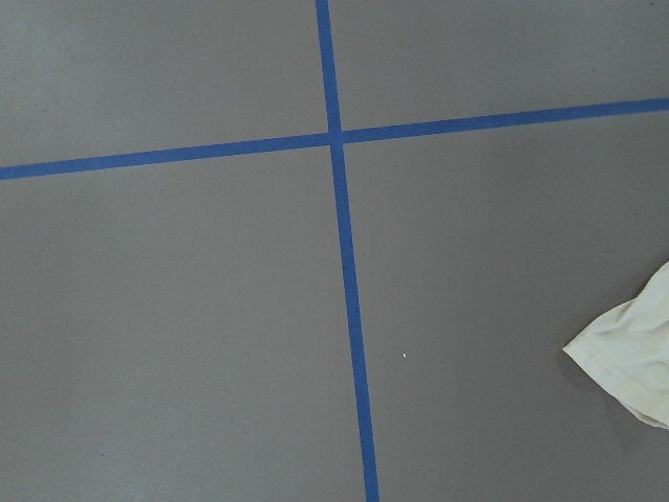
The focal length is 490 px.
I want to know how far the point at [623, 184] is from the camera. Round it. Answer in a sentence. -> The point at [623, 184] appears at a camera distance of 37 cm.
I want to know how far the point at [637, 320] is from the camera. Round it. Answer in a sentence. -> The point at [637, 320] appears at a camera distance of 37 cm.
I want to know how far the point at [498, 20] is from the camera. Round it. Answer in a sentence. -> The point at [498, 20] appears at a camera distance of 38 cm.
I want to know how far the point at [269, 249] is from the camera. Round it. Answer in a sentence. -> The point at [269, 249] appears at a camera distance of 38 cm.
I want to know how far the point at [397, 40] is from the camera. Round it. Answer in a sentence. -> The point at [397, 40] appears at a camera distance of 38 cm.
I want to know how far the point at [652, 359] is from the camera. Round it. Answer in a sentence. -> The point at [652, 359] appears at a camera distance of 36 cm.
